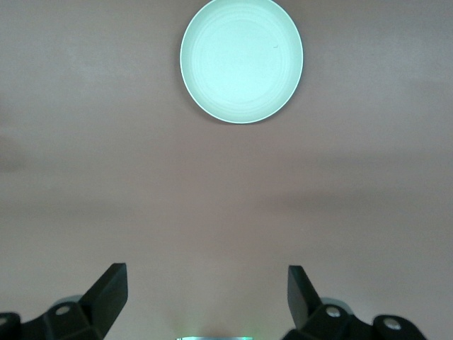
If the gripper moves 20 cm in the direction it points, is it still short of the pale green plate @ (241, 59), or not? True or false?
true
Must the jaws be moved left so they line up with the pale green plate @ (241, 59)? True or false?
false
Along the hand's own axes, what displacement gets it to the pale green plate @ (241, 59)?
right 3.8 cm, up 22.7 cm and forward 38.1 cm
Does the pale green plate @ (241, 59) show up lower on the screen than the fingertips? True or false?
false
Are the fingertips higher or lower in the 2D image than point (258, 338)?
higher
